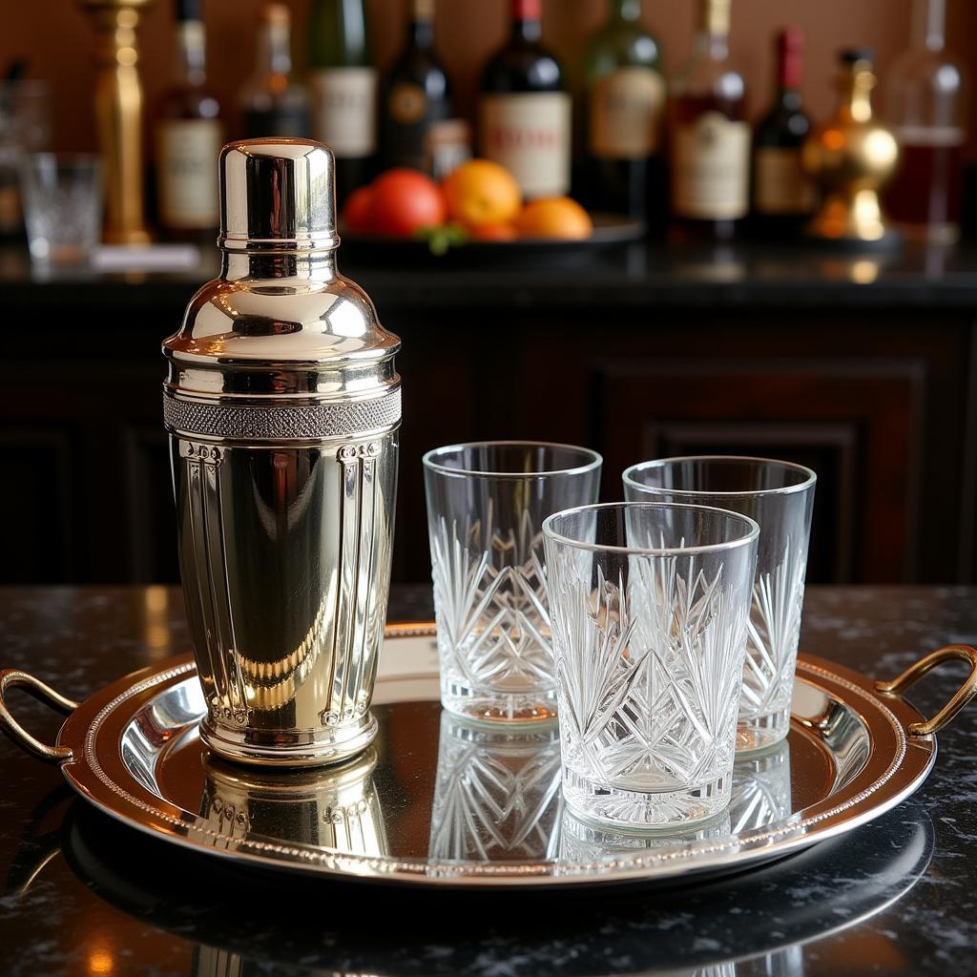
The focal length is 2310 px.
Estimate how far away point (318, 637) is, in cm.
91.4
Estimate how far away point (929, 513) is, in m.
1.812
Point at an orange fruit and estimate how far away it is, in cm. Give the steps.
Position in the image: (482, 194)
Edge pixels: (444, 187), (522, 201)
Apparent size = sqrt((522 - 444)**2 + (201 - 187)**2) = 79 px
Real size ~ 6.3 cm
Depth = focal length * real size / apparent size = 2310 * 6.3 / 79 = 184.2 cm
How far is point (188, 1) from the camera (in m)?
1.947
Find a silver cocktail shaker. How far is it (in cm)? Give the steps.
Position in the image: (285, 466)
Edge pixels: (276, 138), (290, 764)
Apparent size = sqrt((290 - 276)**2 + (764 - 138)**2) = 626 px
Real size ~ 24.4 cm
Depth = focal length * real size / apparent size = 2310 * 24.4 / 626 = 90.0 cm
